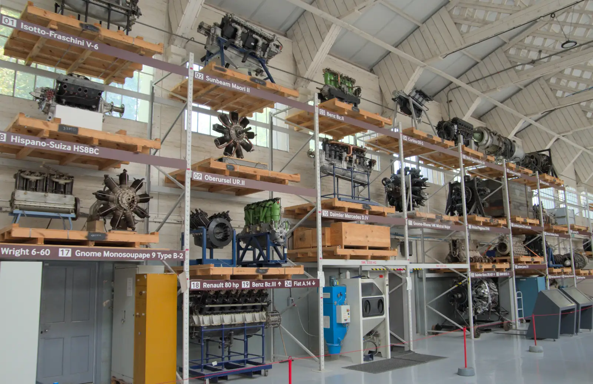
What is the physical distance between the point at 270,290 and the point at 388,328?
10.1 feet

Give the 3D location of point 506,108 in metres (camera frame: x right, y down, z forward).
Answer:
(8.27, -3.28, 18.70)

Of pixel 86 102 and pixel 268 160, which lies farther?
pixel 268 160

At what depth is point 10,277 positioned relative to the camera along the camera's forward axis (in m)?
6.00

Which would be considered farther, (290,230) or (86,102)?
(290,230)

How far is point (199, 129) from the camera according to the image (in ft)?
36.2

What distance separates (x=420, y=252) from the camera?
16.2 m

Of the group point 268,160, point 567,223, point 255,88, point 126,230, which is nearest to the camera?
point 126,230

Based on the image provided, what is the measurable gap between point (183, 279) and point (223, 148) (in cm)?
404

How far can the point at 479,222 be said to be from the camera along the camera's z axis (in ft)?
50.3

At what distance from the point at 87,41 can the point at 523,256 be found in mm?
15400

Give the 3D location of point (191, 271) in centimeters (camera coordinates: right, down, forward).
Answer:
(-194, 147, 873)

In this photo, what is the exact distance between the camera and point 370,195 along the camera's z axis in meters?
15.2

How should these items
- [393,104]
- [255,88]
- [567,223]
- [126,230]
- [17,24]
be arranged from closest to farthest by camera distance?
1. [17,24]
2. [126,230]
3. [255,88]
4. [393,104]
5. [567,223]

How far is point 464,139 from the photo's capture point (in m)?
16.0

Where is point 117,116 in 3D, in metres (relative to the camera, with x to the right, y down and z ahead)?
(-3.63, -1.53, 9.63)

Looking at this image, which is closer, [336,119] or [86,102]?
[86,102]

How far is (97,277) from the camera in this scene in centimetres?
876

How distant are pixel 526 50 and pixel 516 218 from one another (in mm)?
6426

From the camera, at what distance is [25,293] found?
20.0 ft

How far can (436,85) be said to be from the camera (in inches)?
720

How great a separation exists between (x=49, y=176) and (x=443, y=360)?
8.97 metres

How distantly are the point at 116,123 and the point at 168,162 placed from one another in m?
2.36
